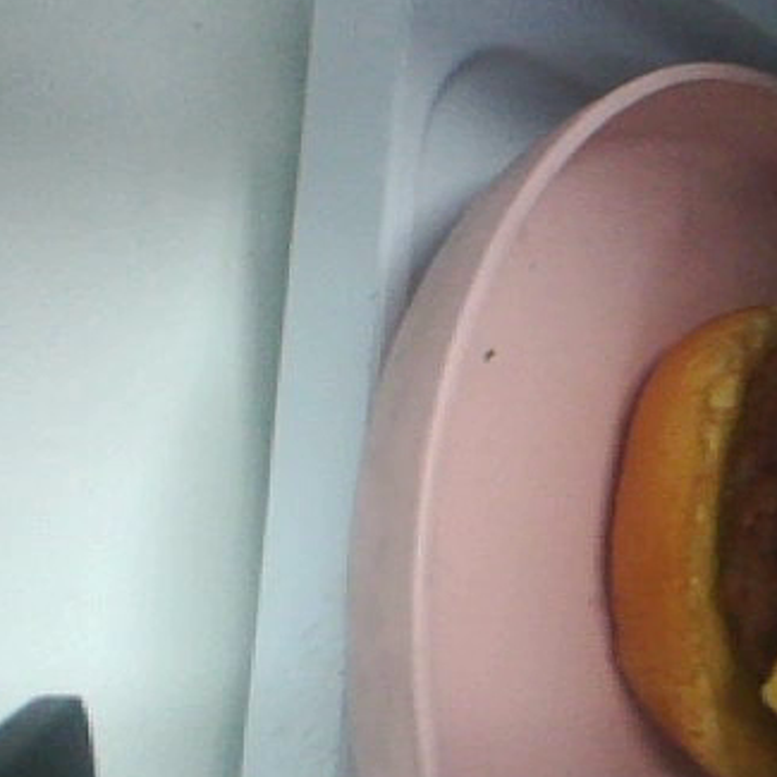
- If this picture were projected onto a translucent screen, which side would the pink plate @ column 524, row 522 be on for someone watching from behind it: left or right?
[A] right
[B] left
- B
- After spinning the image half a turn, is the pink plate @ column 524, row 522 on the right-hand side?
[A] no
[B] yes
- A
